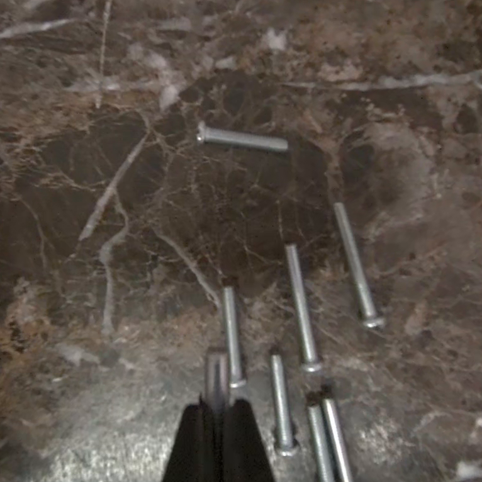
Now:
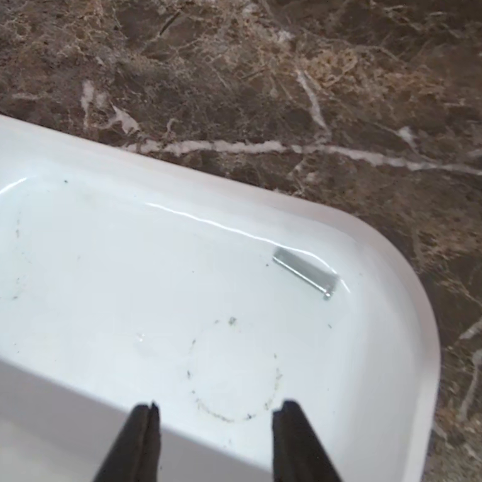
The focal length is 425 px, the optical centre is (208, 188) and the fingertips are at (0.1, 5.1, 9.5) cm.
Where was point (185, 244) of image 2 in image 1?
out of view
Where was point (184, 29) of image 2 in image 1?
out of view
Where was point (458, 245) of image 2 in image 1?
[46, 128]
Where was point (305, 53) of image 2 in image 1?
out of view
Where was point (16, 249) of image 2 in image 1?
out of view
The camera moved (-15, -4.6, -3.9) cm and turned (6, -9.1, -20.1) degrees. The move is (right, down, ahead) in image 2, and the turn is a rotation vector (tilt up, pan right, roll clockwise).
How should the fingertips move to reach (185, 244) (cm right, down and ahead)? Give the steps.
In image 1: out of view, so can't triangulate
Estimated depth ≈ 23.0 cm
Right of the camera ≈ -1.2 cm
Down from the camera ≈ 2.8 cm
Offset = (right, down, depth) - fingertips = (-1.2, 2.8, 23.0) - (0.1, 5.1, 9.5) = (-1.3, -2.3, 13.5) cm
Would the fingertips close on that exact spot? no
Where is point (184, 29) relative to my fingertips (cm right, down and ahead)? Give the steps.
In image 1: out of view, so can't triangulate
Estimated depth ≈ 24.7 cm
Right of the camera ≈ -1.4 cm
Down from the camera ≈ -8.6 cm
Offset = (right, down, depth) - fingertips = (-1.4, -8.6, 24.7) - (0.1, 5.1, 9.5) = (-1.5, -13.7, 15.2) cm
Would the fingertips close on that exact spot? no
